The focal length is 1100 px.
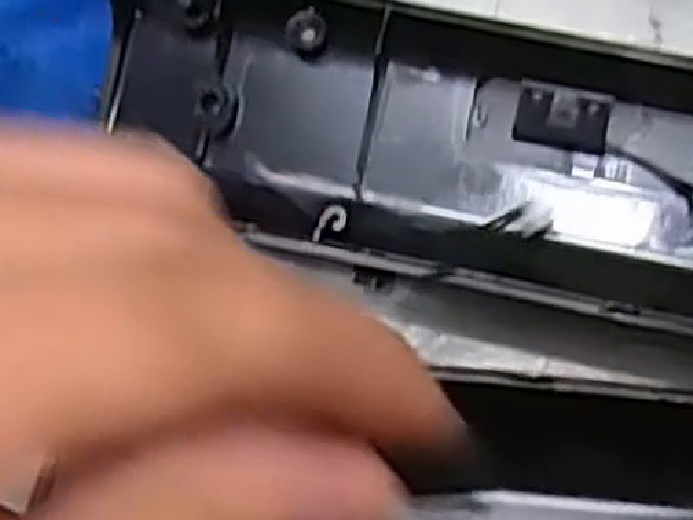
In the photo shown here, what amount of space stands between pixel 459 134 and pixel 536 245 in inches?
1.35

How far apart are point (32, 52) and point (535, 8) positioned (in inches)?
5.14

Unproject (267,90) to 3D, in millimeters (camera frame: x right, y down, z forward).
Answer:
(-20, -43, 283)

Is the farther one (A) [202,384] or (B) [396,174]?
(B) [396,174]

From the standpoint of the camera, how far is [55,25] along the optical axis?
11.52 inches

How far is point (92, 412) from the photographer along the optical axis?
0.352 ft

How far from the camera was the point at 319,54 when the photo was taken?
28.1 centimetres

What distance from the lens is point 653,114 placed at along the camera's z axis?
0.27 meters

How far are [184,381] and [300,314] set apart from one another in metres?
0.02

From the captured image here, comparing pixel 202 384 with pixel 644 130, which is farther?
pixel 644 130

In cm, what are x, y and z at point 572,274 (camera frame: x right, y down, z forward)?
(5.7, 0.4, 27.0)

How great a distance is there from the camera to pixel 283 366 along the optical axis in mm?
122

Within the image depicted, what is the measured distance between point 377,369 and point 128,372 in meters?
0.04

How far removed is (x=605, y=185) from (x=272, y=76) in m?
0.09

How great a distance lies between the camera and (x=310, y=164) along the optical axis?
0.28m

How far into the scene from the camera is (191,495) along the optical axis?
137 millimetres

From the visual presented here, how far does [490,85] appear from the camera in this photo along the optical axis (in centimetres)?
27.6

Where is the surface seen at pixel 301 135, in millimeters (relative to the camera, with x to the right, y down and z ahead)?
(-11, -32, 281)

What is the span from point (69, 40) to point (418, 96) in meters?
0.09

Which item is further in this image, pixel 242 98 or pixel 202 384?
pixel 242 98

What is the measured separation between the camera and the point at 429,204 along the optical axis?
274 millimetres
